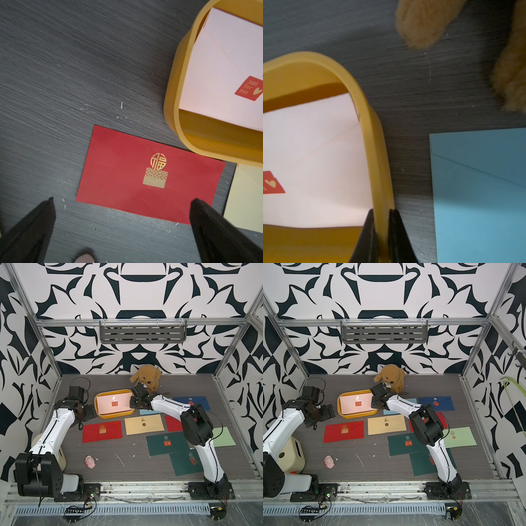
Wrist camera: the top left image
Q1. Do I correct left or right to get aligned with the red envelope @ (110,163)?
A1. Left.

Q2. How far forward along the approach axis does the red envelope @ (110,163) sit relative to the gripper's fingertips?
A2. Around 11.2cm.

